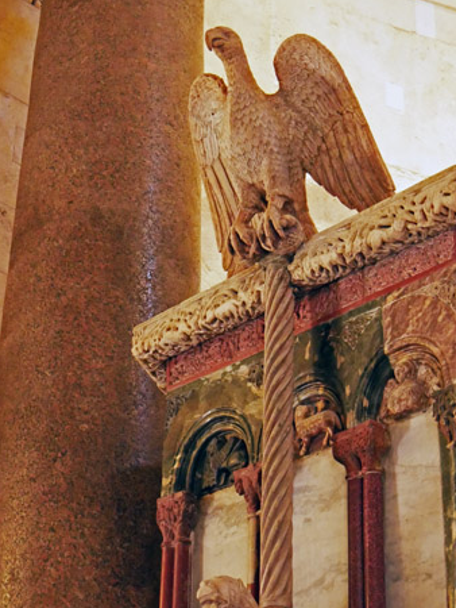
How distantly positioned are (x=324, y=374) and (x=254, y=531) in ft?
1.61

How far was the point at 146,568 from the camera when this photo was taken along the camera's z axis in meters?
4.75

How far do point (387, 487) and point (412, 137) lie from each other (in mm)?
4462

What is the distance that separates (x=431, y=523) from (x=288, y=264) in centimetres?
95

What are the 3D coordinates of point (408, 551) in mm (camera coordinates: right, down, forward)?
(452, 621, 3603)

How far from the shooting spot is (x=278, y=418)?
3885mm

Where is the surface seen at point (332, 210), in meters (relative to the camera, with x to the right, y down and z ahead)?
(0.53, -0.48, 7.33)

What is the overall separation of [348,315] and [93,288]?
1367 mm

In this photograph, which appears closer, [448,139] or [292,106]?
[292,106]

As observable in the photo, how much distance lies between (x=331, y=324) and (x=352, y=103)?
0.87 meters

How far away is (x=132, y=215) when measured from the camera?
531 cm

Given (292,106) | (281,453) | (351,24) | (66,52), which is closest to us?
(281,453)

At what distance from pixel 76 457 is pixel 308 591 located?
1.22 m

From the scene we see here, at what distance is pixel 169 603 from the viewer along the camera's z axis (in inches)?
170

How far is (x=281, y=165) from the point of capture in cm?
440

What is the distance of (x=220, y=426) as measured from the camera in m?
4.38

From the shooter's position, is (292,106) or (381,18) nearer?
(292,106)

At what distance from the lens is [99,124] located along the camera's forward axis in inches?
215

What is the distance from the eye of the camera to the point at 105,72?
5.60m

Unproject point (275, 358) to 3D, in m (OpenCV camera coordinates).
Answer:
(0.13, 0.15, 3.95)

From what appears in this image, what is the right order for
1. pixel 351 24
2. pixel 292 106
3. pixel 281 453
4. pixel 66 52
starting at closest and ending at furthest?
1. pixel 281 453
2. pixel 292 106
3. pixel 66 52
4. pixel 351 24

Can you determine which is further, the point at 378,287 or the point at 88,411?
the point at 88,411

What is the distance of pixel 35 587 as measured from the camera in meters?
4.62
